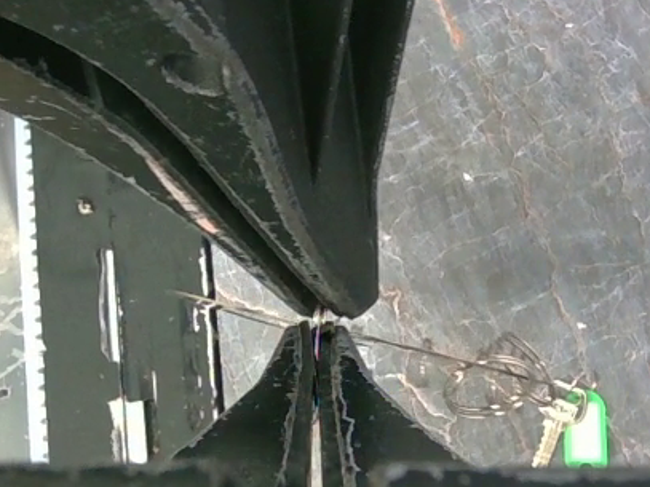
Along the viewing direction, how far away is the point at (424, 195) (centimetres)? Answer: 40.9 centimetres
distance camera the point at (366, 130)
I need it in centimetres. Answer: 14.5 centimetres
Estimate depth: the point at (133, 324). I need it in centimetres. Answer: 43.2 centimetres
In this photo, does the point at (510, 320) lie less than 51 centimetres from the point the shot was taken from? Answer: yes
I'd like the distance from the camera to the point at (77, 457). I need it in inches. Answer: 16.8 inches
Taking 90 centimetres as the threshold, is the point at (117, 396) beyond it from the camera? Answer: no
